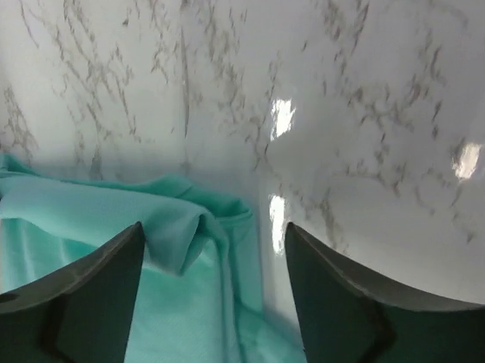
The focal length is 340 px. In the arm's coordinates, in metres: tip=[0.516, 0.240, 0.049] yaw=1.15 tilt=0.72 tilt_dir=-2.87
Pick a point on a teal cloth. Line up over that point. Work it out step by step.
Teal cloth: pixel (199, 327)
Where the gripper would land: (213, 233)
Error right in the image: about -0.004 m
Error up in the image: about -0.048 m
Image right, in the arm's axes = (cos(yaw), sin(yaw)) = (cos(1.15), sin(1.15)) = (0.408, 0.913)
Image up, in the arm's axes = (-sin(yaw), cos(yaw)) = (-0.913, 0.408)
Move = error right * image right + error up * image up = -0.004 * (0.408, 0.913) + (-0.048) * (-0.913, 0.408) = (0.042, -0.023) m
New position = tip + move = (0.516, 0.240) + (0.042, -0.023) = (0.558, 0.217) m
Distance to move = sqrt(0.042^2 + (-0.023)^2) = 0.048 m
Lined up before the move (within 0.02 m)? 0.048 >= 0.02, so no
